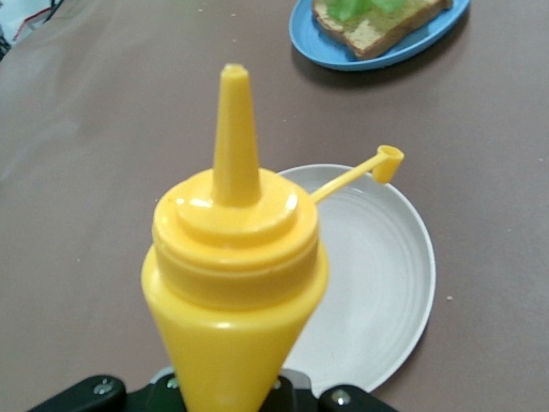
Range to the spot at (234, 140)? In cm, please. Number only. 8.8
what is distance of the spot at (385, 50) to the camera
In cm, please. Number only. 43.0
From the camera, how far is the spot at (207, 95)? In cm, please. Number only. 52.2
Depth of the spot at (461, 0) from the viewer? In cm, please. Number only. 41.2
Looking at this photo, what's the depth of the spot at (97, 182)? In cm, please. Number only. 52.0
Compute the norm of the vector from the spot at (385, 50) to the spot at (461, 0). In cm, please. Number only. 8.7
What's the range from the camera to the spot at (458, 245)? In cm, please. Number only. 30.9
